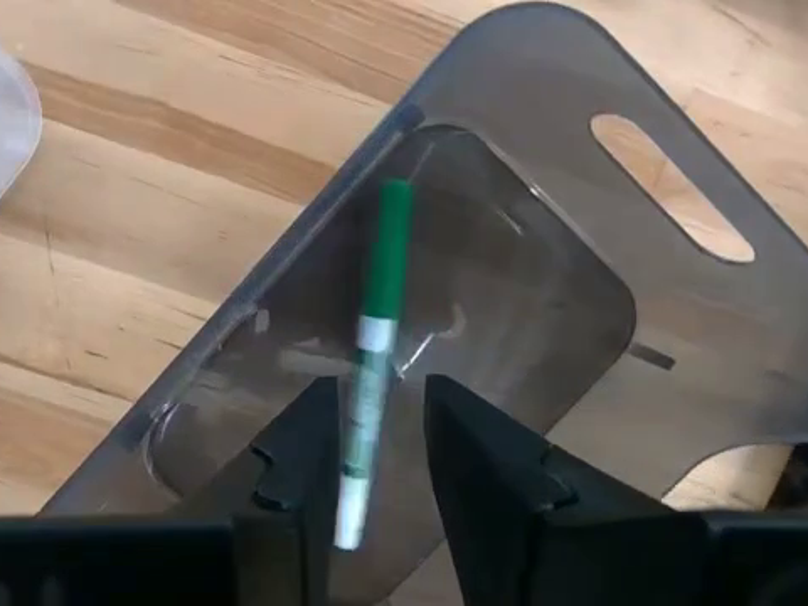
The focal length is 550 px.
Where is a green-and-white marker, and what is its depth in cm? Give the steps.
Pixel: (369, 364)
Opposite edges: (346, 548), (400, 180)
Apparent size = √((400 - 346)² + (548 - 180)²) = 372 px
Real size ≈ 13.5 cm
Distance = focal length · real size / apparent size = 550 · 13.5 / 372 = 20.0 cm
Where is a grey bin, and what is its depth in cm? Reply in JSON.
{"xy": [527, 302], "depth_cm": 20.4}
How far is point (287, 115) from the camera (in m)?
0.191
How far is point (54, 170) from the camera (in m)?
0.190
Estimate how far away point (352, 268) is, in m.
0.198
